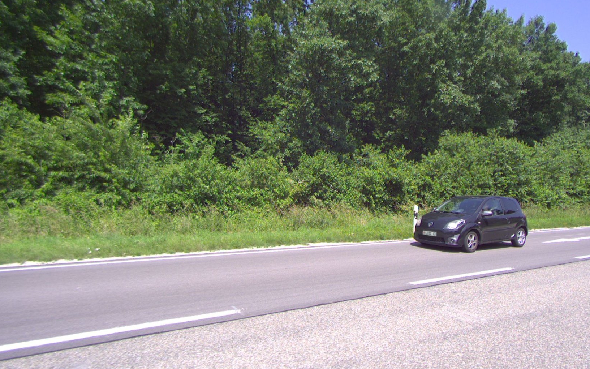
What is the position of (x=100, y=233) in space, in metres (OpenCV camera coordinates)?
(-4.88, 1.18, 9.01)

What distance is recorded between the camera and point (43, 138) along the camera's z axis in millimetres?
11714

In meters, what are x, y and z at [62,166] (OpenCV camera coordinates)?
(-7.77, -0.57, 12.05)

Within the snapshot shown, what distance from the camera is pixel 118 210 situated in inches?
442

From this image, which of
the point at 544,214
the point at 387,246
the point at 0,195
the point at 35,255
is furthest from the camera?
the point at 544,214

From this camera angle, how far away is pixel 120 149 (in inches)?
506

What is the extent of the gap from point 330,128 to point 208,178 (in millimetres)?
11862

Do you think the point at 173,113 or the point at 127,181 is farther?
the point at 173,113

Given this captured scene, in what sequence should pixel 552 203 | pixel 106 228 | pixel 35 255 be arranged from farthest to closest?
pixel 552 203 > pixel 106 228 > pixel 35 255

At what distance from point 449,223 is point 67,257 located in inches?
373

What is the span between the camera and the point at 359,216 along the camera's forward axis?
14250 millimetres

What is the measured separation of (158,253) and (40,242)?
8.88 feet

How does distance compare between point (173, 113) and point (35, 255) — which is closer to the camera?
point (35, 255)

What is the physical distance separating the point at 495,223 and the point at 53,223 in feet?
39.2

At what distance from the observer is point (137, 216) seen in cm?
1099

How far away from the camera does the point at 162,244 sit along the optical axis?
875cm

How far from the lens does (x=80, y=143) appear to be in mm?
13036

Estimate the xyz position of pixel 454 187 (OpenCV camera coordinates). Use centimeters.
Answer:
(926, 14, 2050)

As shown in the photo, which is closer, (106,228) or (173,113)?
(106,228)

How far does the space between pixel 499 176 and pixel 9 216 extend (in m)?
24.0

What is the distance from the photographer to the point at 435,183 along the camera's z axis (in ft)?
64.1

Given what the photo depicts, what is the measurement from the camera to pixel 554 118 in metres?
45.6

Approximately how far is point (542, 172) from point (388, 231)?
67.3ft
